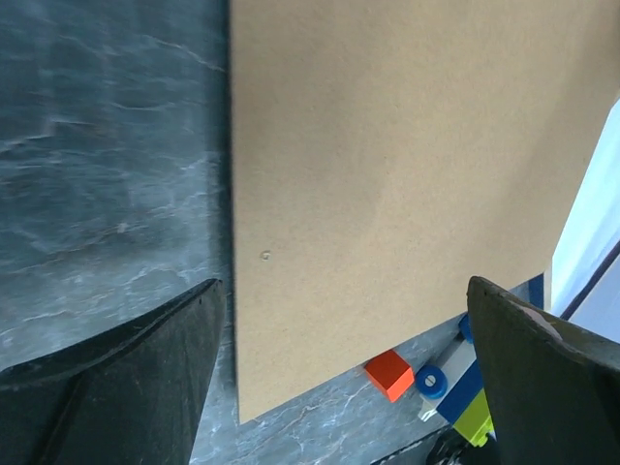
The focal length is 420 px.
Estimate the distance between the camera and pixel (x=558, y=345). 0.080 m.
Depth reading at pixel (x=188, y=22)? 0.127 m.
Not the pixel distance, the real one: how far is pixel (x=558, y=345) from pixel (x=445, y=195)? 0.161 m.
Kindly provide the distance between pixel (x=348, y=66) and pixel (x=280, y=285). 0.097 m.
